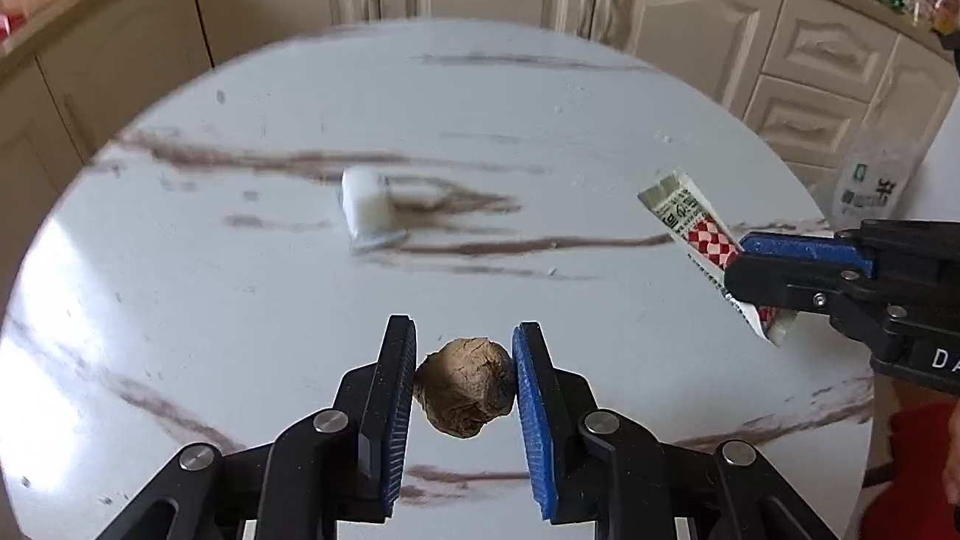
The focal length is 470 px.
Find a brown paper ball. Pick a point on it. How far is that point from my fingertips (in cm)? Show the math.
Where the fingertips would meet: at (461, 345), depth: about 13.1 cm
Brown paper ball: at (465, 384), depth: about 10.6 cm
Ahead = object depth - fingertip depth = 10.6 - 13.1 = -2.5 cm
Right of the fingertips: about 0.1 cm
Down from the fingertips: about 0.3 cm
Total distance = sqrt(ahead^2 + right^2 + down^2) = sqrt((-2.5)^2 + 0.1^2 + 0.3^2) = 2.5 cm
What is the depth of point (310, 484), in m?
0.060
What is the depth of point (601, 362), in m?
0.187
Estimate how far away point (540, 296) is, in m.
0.214
